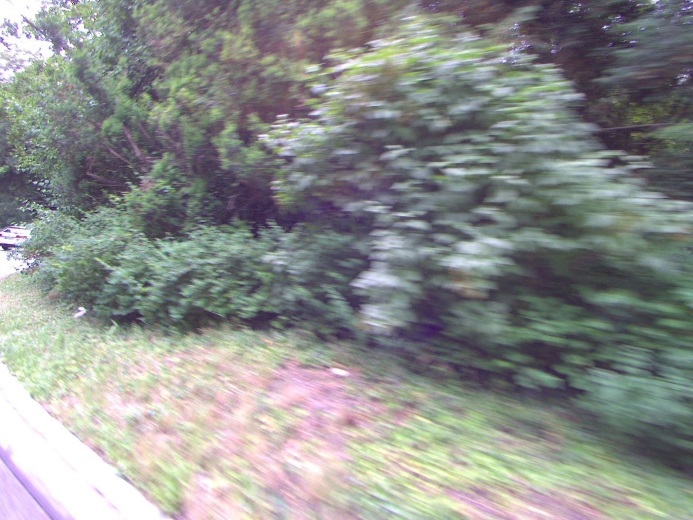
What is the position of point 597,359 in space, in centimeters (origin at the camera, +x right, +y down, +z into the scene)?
(152, 58, 250)

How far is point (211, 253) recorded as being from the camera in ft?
14.4

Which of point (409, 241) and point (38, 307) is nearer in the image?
point (409, 241)

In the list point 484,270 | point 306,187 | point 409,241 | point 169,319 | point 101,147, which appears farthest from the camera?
point 101,147

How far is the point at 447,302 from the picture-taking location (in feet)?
8.94

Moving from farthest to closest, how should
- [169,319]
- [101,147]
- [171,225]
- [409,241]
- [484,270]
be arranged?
1. [101,147]
2. [171,225]
3. [169,319]
4. [409,241]
5. [484,270]

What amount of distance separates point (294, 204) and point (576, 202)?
7.12 feet

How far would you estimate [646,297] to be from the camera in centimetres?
265

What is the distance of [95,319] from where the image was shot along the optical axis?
234 inches

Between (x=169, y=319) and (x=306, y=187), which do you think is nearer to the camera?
(x=306, y=187)

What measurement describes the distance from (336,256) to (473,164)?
1393 mm

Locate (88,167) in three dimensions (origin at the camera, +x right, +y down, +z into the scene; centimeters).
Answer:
(-362, -124, 622)

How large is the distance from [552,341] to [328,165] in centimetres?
204

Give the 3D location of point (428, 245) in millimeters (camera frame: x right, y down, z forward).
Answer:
(534, -89, 2766)

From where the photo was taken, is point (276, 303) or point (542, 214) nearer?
point (542, 214)

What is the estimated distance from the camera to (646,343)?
7.70ft

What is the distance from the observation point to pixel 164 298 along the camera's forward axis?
14.2ft

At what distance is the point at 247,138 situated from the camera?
4.80m

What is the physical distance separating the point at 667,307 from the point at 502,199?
114 cm

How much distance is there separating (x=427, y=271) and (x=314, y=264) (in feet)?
3.61

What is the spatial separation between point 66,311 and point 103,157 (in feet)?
7.38

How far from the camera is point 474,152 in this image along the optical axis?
8.54 feet

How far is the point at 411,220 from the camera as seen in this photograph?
2.73 m
